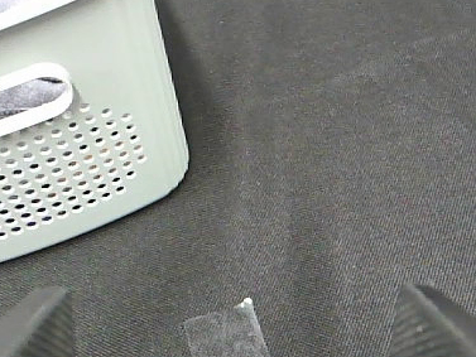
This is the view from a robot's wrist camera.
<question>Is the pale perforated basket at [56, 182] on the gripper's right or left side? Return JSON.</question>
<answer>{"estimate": "left"}</answer>
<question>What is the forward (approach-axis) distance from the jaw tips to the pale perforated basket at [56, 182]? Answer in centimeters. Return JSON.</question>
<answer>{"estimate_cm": 26.4}</answer>
